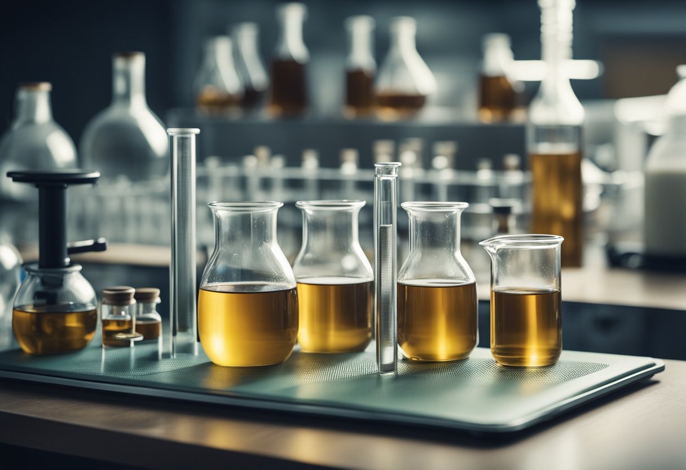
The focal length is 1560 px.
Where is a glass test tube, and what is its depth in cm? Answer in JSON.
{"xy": [183, 242], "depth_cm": 124.4}
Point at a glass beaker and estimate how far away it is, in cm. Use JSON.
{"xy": [247, 288], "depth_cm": 118.7}
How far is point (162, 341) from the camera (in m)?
1.301
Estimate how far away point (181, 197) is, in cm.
124.5
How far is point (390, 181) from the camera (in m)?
1.171
